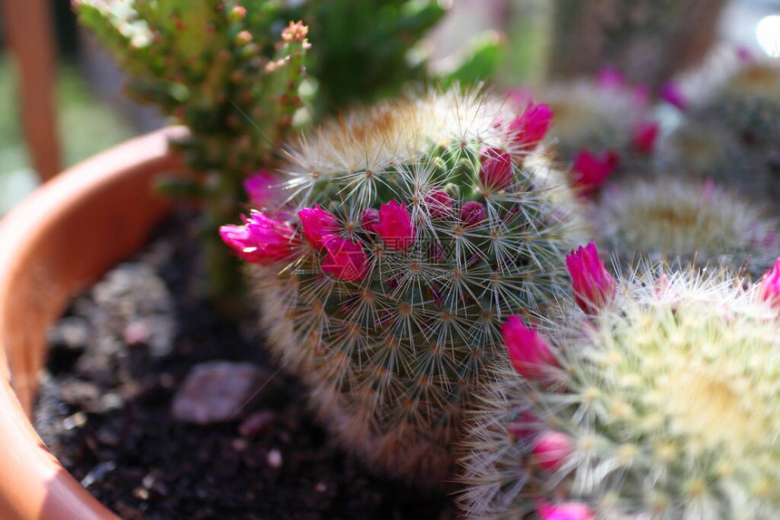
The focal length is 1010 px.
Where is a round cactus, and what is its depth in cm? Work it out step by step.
Position in the image: (405, 265)
Edge pixels: (343, 442), (471, 94)
Size in pixels = sqrt((471 - 343)**2 + (442 - 94)**2) = 371 px
Actual size ~ 6.6 cm
Distance from the camera = focal length * actual size / size in pixels = 1010 * 6.6 / 371 = 18.0 cm
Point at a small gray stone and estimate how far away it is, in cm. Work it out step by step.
Position in the image: (218, 391)
Edge pixels: (171, 409), (267, 372)
Size in pixels = sqrt((267 - 171)**2 + (409 - 372)**2) = 103 px
Actual size ~ 2.3 cm
Distance from the camera = focal length * actual size / size in pixels = 1010 * 2.3 / 103 = 22.6 cm
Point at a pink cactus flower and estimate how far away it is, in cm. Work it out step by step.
Position in the image: (260, 238)
Edge pixels: (219, 235), (297, 242)
Size in pixels = sqrt((297 - 219)**2 + (242 - 235)**2) = 78 px
Actual size ~ 1.3 cm
Distance from the camera = focal length * actual size / size in pixels = 1010 * 1.3 / 78 = 16.8 cm
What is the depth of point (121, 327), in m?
0.258
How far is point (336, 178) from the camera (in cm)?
18.2
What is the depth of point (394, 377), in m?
0.179
